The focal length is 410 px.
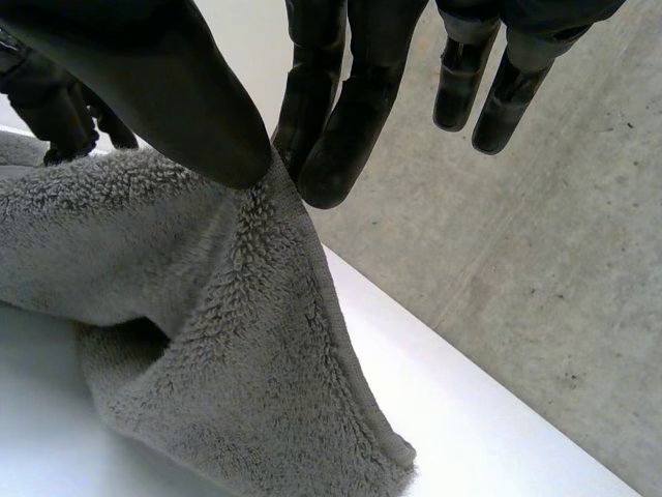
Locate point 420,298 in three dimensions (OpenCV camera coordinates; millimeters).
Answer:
(169, 97, 741)

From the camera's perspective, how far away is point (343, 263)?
821 millimetres

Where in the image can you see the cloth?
[207, 342]

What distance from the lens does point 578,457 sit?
546mm

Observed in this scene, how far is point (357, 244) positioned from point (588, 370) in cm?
44.0

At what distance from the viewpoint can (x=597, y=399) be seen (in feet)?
1.874

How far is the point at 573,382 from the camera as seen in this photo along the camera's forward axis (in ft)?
1.937

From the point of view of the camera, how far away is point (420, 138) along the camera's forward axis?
2.514ft

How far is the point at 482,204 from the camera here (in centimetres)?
69.0

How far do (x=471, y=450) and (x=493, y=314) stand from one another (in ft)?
0.940

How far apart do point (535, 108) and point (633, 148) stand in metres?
0.153

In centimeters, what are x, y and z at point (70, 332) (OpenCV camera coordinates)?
(-18.5, 6.3, 29.1)

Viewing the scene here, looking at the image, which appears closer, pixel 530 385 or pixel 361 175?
pixel 530 385

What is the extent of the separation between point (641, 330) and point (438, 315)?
0.288 meters

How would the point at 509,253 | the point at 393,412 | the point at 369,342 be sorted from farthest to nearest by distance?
the point at 509,253 → the point at 369,342 → the point at 393,412

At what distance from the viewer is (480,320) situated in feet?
2.215

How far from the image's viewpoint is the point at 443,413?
465 millimetres

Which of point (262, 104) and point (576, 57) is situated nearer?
point (576, 57)
